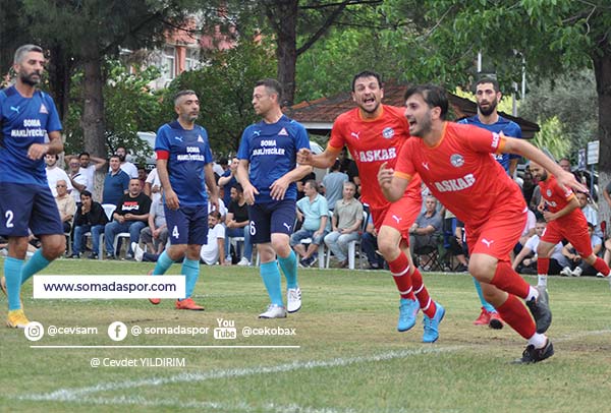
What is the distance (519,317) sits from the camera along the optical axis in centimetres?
897

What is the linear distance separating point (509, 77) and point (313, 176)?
4657 millimetres

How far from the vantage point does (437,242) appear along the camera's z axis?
23734 millimetres

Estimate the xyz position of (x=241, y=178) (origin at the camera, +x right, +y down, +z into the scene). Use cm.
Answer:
(-62, -27, 1230)

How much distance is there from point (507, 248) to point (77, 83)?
40.3 m

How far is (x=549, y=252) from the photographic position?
16.7 m

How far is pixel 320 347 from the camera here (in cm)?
970

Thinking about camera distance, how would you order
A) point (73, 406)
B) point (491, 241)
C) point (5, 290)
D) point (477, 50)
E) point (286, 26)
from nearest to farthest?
1. point (73, 406)
2. point (491, 241)
3. point (5, 290)
4. point (477, 50)
5. point (286, 26)

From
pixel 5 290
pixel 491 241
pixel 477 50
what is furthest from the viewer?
pixel 477 50

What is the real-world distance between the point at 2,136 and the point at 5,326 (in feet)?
5.29

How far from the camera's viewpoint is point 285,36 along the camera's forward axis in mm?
29234

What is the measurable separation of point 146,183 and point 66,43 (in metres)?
5.65

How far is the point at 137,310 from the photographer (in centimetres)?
1278

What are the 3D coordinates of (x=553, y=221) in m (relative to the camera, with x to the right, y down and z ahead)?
(3.19, 0.19, 16.38)

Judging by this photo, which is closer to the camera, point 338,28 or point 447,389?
point 447,389

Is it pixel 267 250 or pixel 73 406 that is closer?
pixel 73 406

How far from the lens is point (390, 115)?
11.2 metres

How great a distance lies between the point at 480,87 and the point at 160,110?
35470mm

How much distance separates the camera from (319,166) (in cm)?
1123

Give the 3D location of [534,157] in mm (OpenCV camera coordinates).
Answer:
(1565, -338, 8711)

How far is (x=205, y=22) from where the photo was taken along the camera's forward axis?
30.7 m

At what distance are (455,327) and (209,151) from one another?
3.41 meters

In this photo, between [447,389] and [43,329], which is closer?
[447,389]
